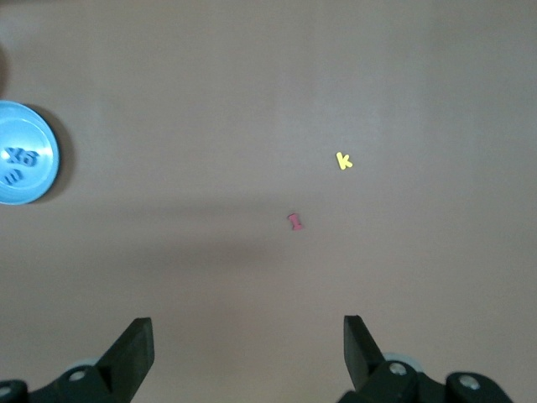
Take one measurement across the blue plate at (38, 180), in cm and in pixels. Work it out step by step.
Physical span ≈ 18.3 cm
Edges: (30, 107), (30, 202)
Span in pixels = 202 − 107 = 95 px
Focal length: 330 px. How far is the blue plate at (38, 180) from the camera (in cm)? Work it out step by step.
Depth = focal length × physical span / span in pixels = 330 × 18.3 / 95 = 63.6 cm
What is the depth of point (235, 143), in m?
0.62
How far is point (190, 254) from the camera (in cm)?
65.4
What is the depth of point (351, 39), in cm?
59.1
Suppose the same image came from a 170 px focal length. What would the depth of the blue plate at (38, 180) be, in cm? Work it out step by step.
Depth = focal length × physical span / span in pixels = 170 × 18.3 / 95 = 32.7 cm
